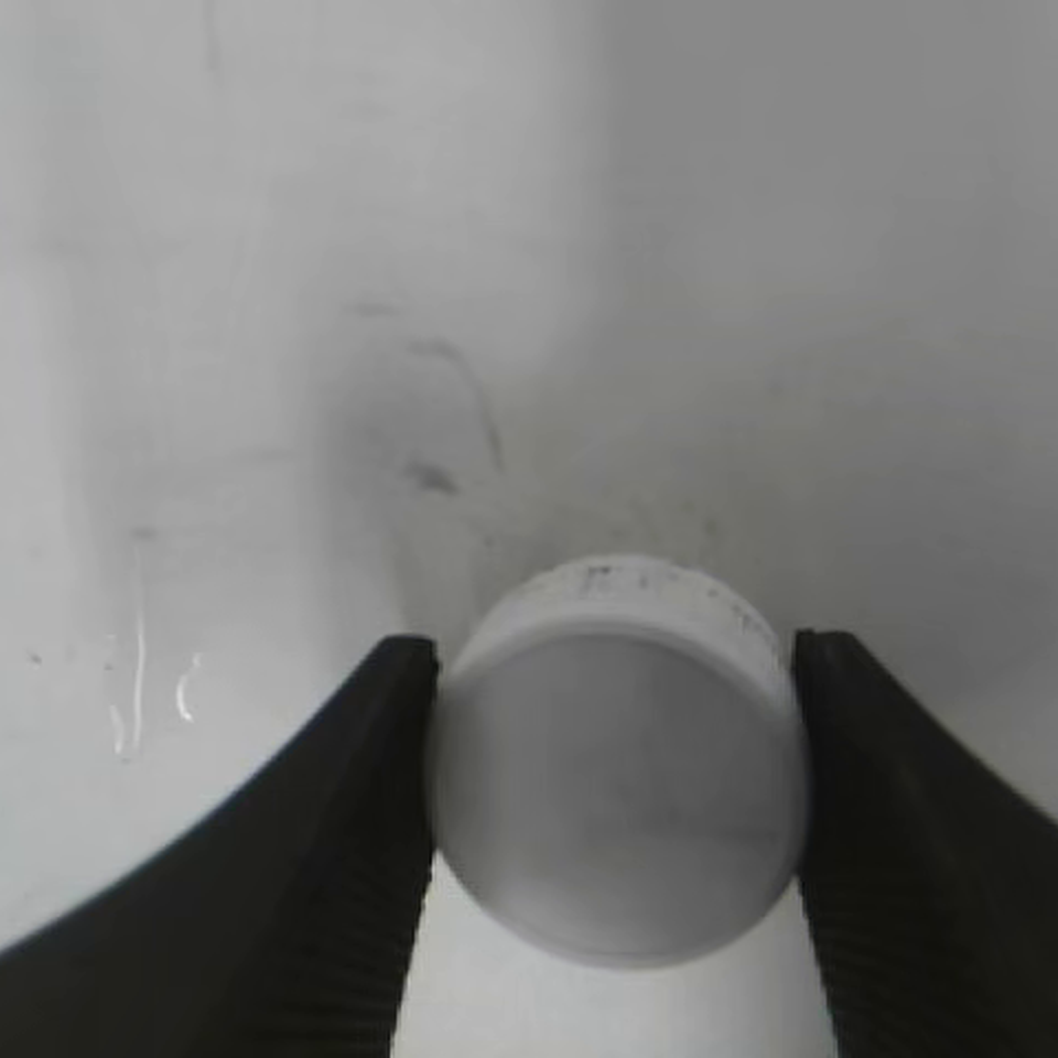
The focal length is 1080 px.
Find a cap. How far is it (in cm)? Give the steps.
Position in the image: (620, 761)
Opposite edges: (618, 556), (618, 966)
Size in the image = 966 - 556 = 410 px
Real size: about 4.2 cm
Depth = focal length * real size / size in the image = 1080 * 4.2 / 410 = 11.1 cm
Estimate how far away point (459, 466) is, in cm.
12.6
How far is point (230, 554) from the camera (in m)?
0.13
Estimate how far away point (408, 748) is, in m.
0.10
